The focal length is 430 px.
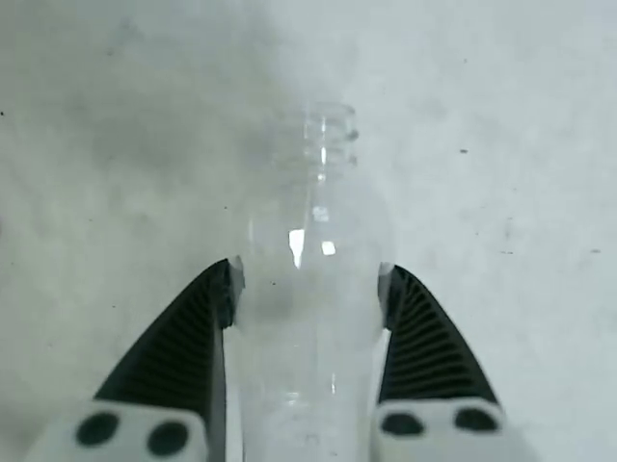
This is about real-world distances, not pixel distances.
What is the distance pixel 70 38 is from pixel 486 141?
0.142 metres

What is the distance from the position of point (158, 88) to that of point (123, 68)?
12 millimetres

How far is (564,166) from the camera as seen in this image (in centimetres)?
15.0

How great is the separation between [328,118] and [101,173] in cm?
8.8

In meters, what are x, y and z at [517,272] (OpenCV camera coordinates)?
(0.077, 0.016, 0.170)

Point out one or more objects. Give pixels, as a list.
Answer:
- topless bottle (323, 192)

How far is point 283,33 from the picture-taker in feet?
0.450

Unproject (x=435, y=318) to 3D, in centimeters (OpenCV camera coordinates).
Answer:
(3.0, 2.2, 10.9)

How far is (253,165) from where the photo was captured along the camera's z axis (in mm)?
156

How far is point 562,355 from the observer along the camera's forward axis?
18.5 cm

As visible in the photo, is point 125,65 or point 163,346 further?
point 125,65

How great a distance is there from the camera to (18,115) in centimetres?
15.5

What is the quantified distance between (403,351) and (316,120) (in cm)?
8.3

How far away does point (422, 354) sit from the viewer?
3.86 inches

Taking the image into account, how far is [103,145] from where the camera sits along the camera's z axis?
0.521 feet

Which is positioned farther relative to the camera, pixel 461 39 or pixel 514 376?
pixel 514 376

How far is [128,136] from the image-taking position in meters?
0.156

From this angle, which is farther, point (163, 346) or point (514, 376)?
point (514, 376)
